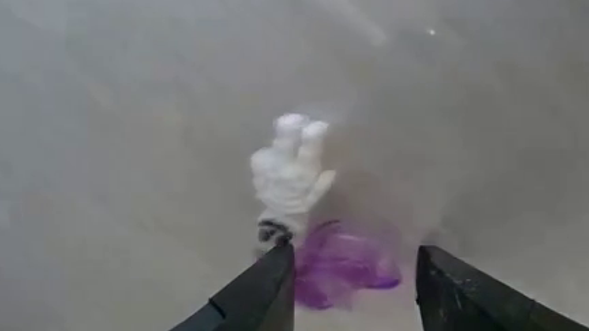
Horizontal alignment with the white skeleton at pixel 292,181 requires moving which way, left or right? left
